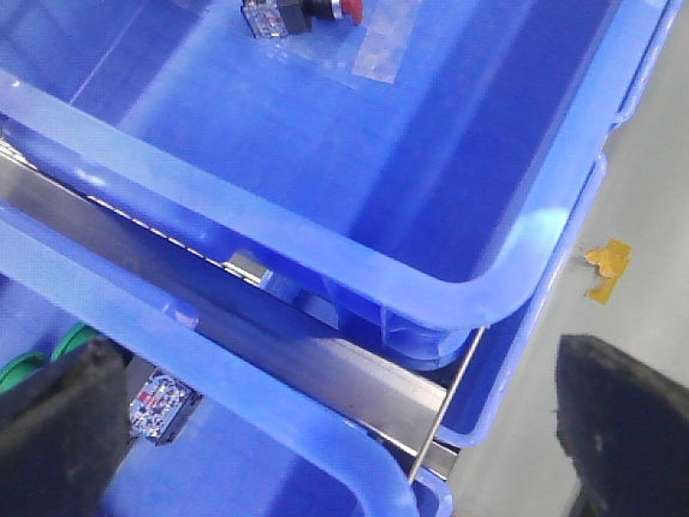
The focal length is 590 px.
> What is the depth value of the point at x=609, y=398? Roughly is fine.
92 mm.
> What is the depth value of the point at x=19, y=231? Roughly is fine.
207 mm.
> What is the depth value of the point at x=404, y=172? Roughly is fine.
365 mm.
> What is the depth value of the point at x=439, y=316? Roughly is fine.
186 mm.
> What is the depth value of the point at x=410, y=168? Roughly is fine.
365 mm.
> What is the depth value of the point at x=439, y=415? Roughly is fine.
307 mm.
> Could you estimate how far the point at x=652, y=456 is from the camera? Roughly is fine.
83 mm.
